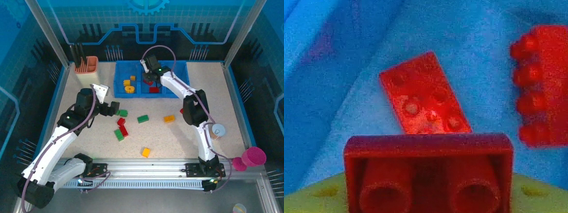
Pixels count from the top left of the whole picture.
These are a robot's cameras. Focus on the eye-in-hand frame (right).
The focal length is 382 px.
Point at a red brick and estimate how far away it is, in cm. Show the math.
Location: (429, 199)
Opposite edges: (348, 208), (510, 208)
Apparent size = 510 - 348 = 162 px
Actual size ≈ 3.1 cm
Depth = focal length · actual size / apparent size = 382 · 3.1 / 162 = 7.3 cm
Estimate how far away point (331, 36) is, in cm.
12.2
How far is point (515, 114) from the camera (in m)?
0.219
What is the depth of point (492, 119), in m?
0.216
